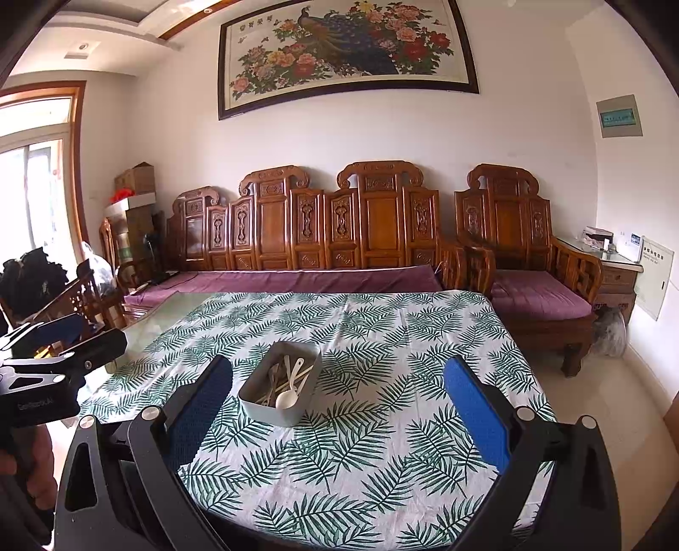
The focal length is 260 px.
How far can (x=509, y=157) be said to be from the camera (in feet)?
4.083

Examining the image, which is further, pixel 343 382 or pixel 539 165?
pixel 539 165

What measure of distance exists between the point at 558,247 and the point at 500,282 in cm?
56.9

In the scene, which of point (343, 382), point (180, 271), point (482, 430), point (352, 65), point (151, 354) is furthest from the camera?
point (180, 271)

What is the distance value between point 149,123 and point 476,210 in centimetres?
282.6

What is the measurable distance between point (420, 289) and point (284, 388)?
0.869 metres

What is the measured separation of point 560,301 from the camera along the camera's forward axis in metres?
0.886

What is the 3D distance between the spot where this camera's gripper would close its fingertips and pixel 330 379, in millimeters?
451

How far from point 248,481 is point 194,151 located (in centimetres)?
215.8

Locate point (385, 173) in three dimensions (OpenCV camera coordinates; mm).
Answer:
(281, -673, 1439)

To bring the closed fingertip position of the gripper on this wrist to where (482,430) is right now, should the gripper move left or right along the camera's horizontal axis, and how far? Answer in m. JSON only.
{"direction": "right", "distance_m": 0.053}

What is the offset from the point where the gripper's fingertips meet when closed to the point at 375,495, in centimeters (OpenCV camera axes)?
(5.4, 26.9, 16.0)

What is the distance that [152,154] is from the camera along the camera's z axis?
171.5 centimetres

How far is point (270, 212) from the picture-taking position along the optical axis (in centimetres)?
164.0

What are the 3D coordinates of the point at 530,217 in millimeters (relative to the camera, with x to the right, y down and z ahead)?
(1208, -431, 1275)

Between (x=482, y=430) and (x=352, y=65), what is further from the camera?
(x=352, y=65)

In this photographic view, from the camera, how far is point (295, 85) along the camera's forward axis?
4.376ft

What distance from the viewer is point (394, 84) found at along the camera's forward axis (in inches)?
48.29

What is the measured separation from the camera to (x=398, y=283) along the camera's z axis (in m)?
1.283

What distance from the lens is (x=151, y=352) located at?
65.4 centimetres

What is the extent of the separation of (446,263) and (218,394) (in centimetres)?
121.5

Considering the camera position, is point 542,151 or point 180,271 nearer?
point 542,151

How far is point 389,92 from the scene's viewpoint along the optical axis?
1272mm

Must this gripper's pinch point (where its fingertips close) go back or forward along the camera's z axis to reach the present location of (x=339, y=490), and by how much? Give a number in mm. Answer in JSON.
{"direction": "forward", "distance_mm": 173}

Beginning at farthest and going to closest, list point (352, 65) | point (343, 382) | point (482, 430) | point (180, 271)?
point (180, 271) → point (352, 65) → point (343, 382) → point (482, 430)

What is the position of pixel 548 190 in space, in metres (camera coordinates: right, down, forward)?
(1.404, -0.637, 1.238)

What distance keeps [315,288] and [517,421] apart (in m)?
1.263
